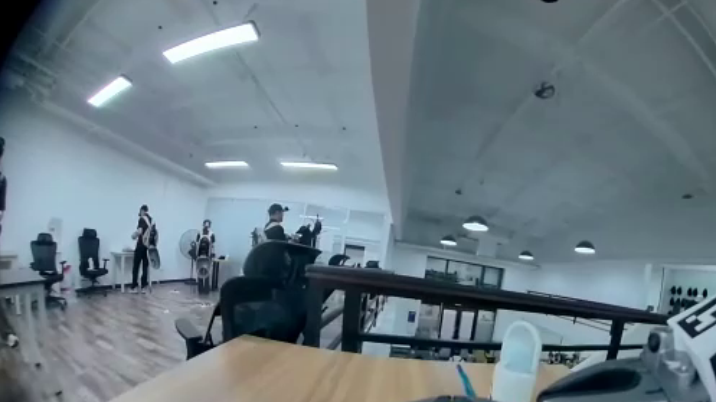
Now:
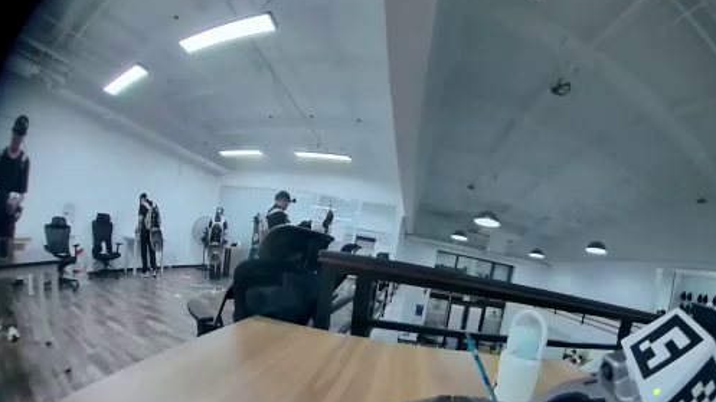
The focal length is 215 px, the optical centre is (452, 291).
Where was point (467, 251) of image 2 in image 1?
[457, 255]
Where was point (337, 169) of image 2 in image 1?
[324, 178]
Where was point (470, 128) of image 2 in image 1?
[455, 134]
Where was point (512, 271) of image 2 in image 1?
[502, 274]
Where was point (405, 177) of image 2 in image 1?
[392, 185]
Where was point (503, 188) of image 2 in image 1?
[490, 191]
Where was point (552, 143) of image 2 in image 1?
[537, 146]
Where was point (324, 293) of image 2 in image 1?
[313, 308]
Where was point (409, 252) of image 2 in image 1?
[399, 259]
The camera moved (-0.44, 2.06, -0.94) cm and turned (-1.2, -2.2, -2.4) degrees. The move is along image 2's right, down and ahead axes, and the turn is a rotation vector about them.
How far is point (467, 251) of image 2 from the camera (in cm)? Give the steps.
Match in image 1: (457, 255)
Lens distortion: small
With the camera's turn undone = (457, 255) rotated by (1.2, 2.2, 2.4) degrees = (467, 251)
Parallax in x = 467 - 467 = 0 px, too small to triangulate
Depth: about 644.5 cm
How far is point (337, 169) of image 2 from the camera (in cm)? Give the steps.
Match in image 1: (324, 178)
Lens distortion: too large to triangulate
Depth: about 394.4 cm
